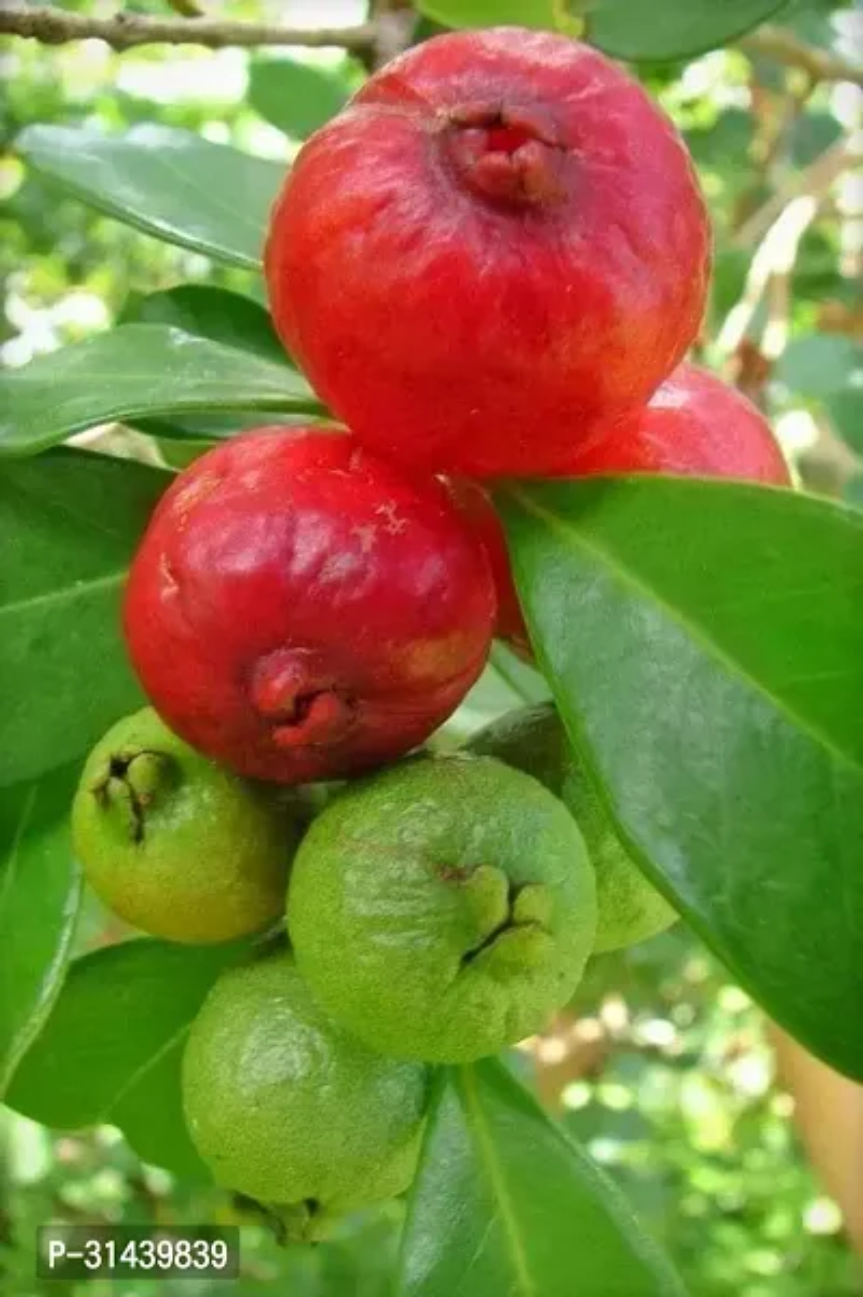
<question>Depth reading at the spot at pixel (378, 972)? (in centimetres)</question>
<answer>Approximately 15.5 cm</answer>
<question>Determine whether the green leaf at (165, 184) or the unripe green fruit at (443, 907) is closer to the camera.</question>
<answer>The unripe green fruit</answer>
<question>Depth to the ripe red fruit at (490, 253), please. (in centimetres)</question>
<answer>Approximately 14.8 cm</answer>
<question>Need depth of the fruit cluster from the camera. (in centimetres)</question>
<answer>Approximately 15.4 cm</answer>
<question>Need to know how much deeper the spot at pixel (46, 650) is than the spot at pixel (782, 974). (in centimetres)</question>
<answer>Approximately 3.7 cm</answer>
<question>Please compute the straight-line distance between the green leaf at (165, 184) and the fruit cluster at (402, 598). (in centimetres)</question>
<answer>Approximately 8.4 cm</answer>
